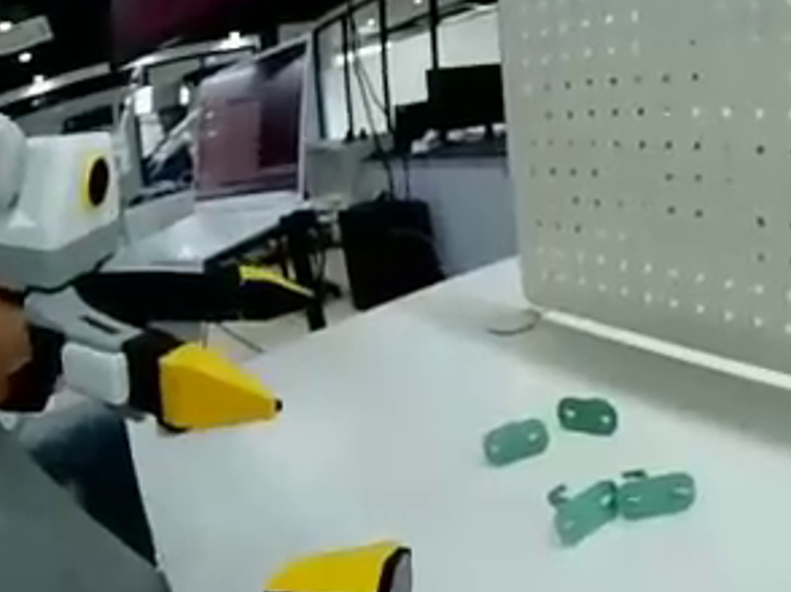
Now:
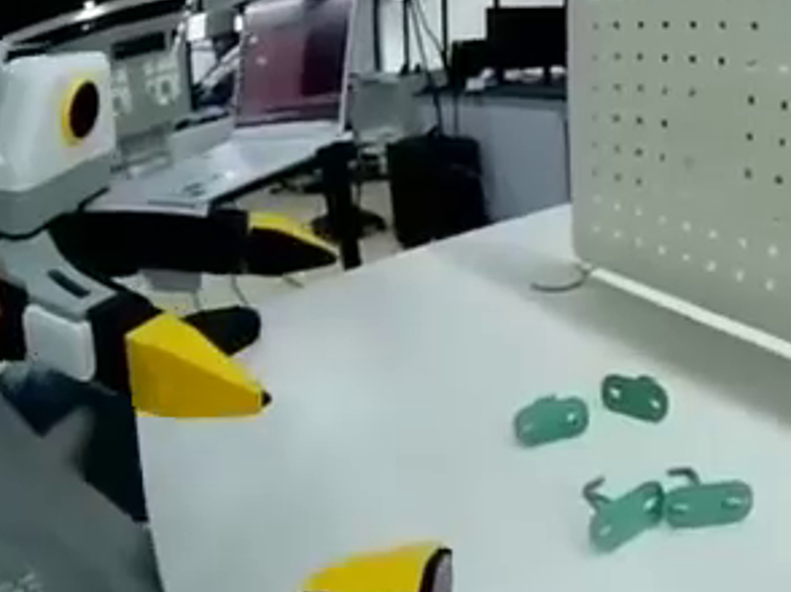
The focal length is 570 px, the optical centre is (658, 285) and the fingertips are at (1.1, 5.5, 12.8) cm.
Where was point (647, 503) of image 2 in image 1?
[603, 499]
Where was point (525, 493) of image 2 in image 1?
[494, 505]
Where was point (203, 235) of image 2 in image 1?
[204, 294]
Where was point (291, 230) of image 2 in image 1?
[278, 280]
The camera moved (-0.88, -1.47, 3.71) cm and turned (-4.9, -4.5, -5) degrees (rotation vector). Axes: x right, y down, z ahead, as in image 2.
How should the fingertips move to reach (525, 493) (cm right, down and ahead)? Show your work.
Match in image 1: (494, 505)
Lens distortion: too large to triangulate
Estimated depth ~ 27.8 cm
Right of the camera ~ -6.9 cm
Down from the camera ~ 10.9 cm
From the fingertips = (right, down, depth) - fingertips = (-6.9, 10.9, 27.8) - (1.1, 5.5, 12.8) = (-8.0, 5.4, 15.0) cm
Would the fingertips close on that exact spot? no
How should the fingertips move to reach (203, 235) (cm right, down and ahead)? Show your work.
Match in image 1: (204, 294)
Lens distortion: too large to triangulate
Estimated depth ~ 19.5 cm
Right of the camera ~ -20.5 cm
Down from the camera ~ -2.3 cm
From the fingertips = (right, down, depth) - fingertips = (-20.5, -2.3, 19.5) - (1.1, 5.5, 12.8) = (-21.6, -7.8, 6.7) cm
Would the fingertips close on that exact spot? no
